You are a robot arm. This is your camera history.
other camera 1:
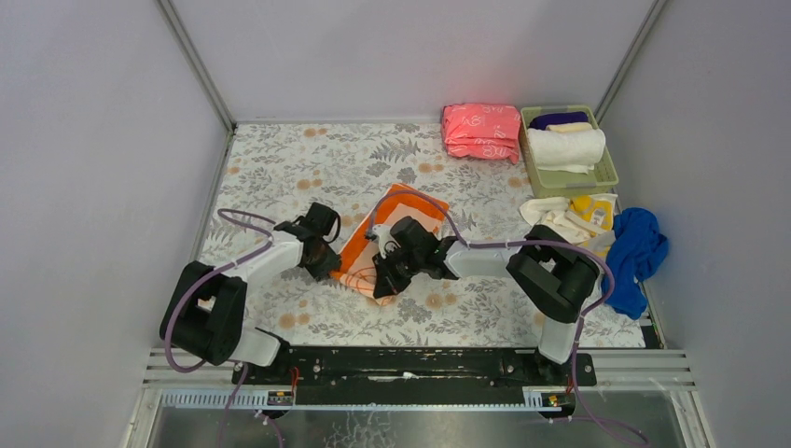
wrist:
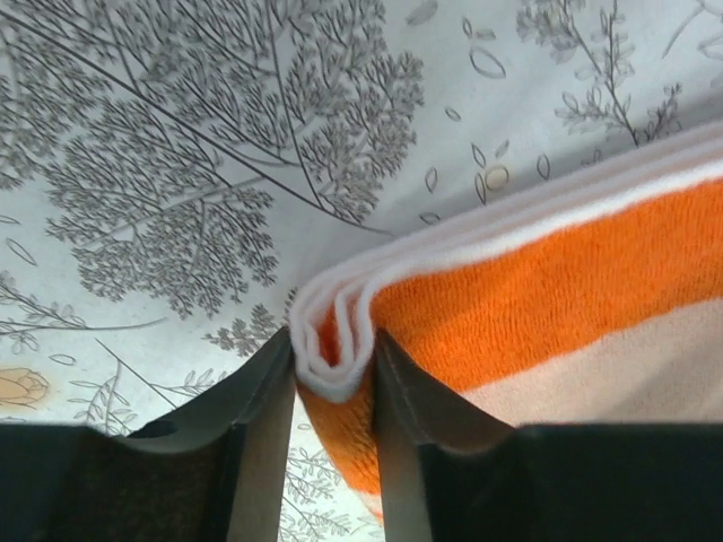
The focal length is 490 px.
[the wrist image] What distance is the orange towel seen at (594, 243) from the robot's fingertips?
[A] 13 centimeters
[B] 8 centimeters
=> [B]
